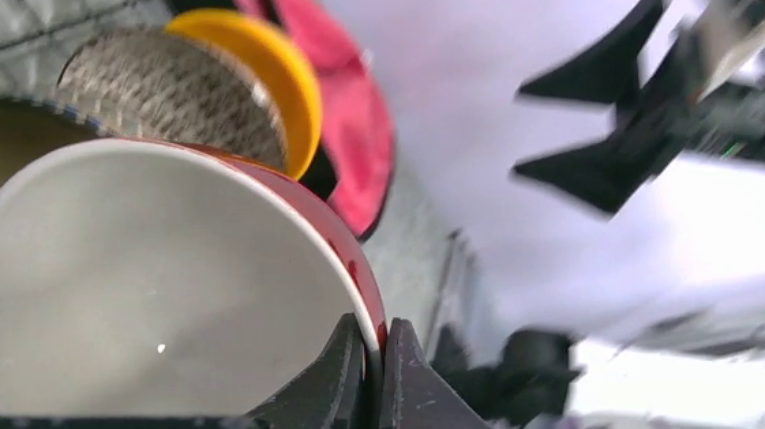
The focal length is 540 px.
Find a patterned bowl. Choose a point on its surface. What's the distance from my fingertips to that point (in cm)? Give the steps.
Where the fingertips would meet: pixel (383, 329), depth ≈ 14.9 cm
Patterned bowl: pixel (190, 93), depth ≈ 23.9 cm
Ahead = object depth − fingertip depth = 23.9 − 14.9 = 9.0 cm
Right of the fingertips ≈ -9.0 cm
Down from the fingertips ≈ -9.6 cm
Distance = √(ahead² + right² + down²) = √(9.0² + (-9.0)² + (-9.6)²) = 15.9 cm
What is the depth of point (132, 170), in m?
0.13
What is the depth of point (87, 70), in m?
0.24
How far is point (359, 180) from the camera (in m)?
0.55
